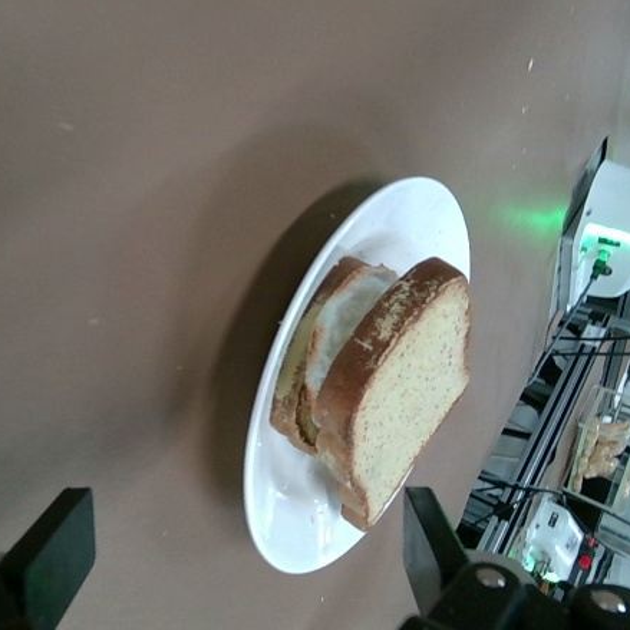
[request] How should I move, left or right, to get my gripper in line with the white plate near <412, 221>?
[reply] Hmm, right.
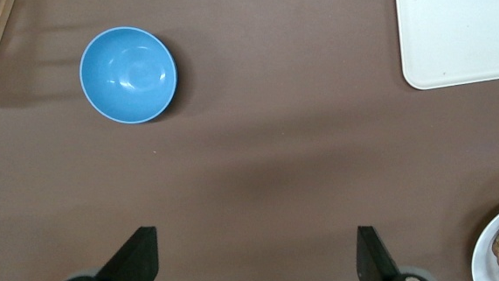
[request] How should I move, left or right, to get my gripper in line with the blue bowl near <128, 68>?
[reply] Hmm, left.
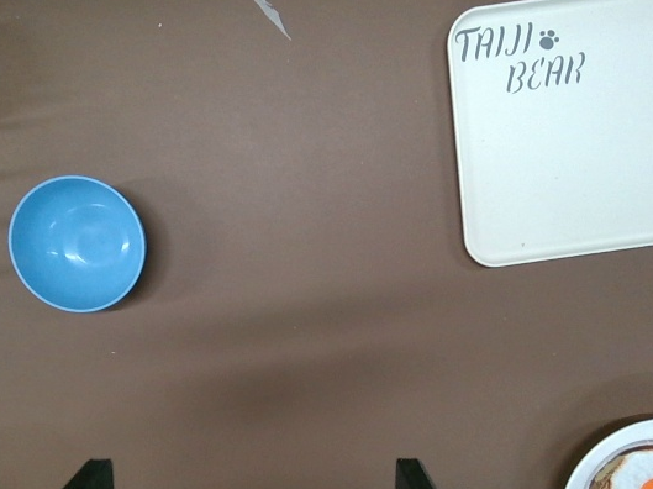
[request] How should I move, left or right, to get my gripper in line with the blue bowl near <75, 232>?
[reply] Hmm, left.
